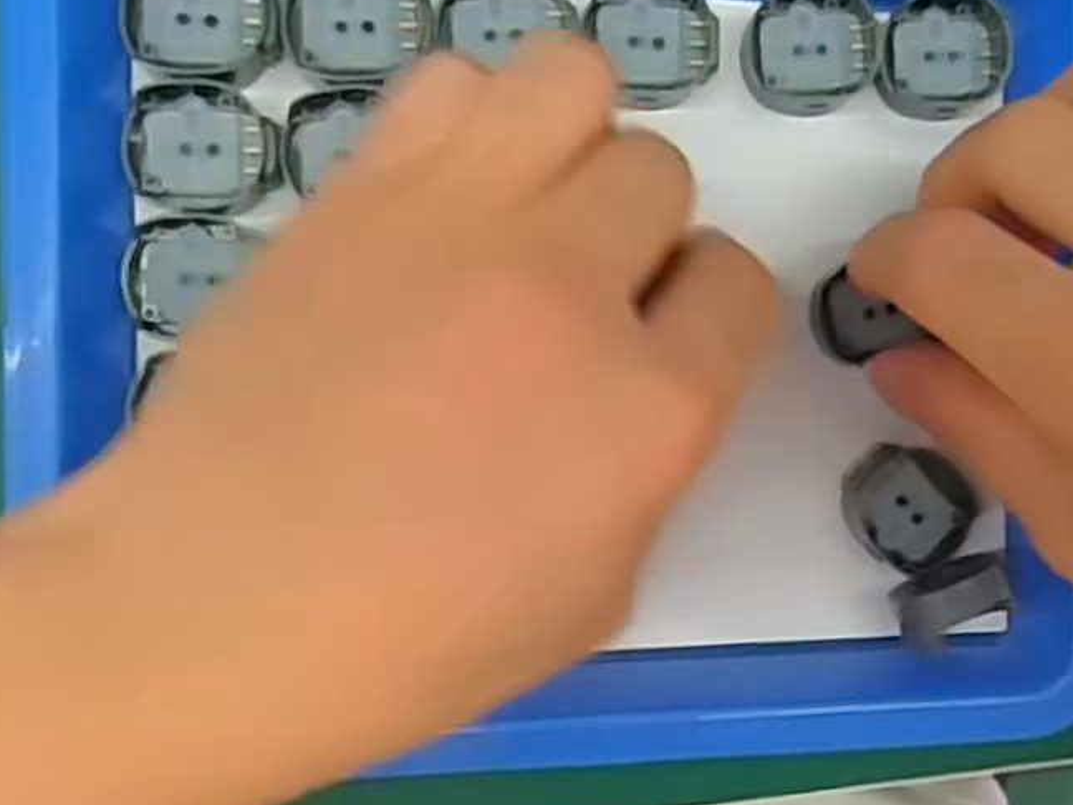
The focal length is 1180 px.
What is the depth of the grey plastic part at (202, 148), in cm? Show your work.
Edges: (123, 148), (279, 148)
True size ≈ 3.1 cm
Apparent size = 279 - 123 = 156 px
Distance from the camera = focal length × true size / apparent size = 1180 × 3.1 / 156 = 23.4 cm
